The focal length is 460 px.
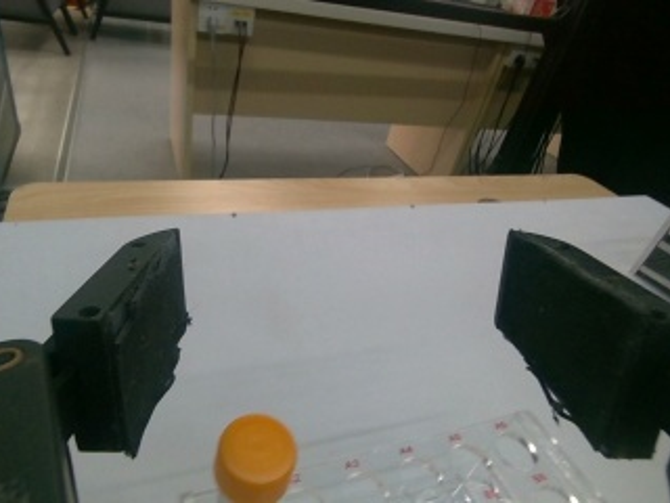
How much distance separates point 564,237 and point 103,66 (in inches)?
120.11

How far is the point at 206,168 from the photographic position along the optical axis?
5.628ft

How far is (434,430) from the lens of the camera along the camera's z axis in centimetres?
28.0

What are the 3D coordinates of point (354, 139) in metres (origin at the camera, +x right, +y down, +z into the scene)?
(0.106, -0.629, 2.575)

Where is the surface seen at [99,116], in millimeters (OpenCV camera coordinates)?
(-1171, -672, 2158)

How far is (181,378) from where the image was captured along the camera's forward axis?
0.27 metres

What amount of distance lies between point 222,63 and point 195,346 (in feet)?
4.42

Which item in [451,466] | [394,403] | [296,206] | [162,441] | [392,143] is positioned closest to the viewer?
[451,466]

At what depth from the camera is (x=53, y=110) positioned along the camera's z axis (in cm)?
210.6

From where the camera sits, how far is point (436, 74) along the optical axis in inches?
67.27

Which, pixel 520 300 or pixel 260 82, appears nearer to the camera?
pixel 520 300

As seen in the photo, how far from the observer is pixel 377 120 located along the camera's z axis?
1744mm

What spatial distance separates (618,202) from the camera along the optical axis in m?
0.65

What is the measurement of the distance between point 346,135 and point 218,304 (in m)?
2.35

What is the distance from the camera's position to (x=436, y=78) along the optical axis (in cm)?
172.0

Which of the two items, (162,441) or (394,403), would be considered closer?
(162,441)

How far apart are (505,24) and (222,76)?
90.1 cm
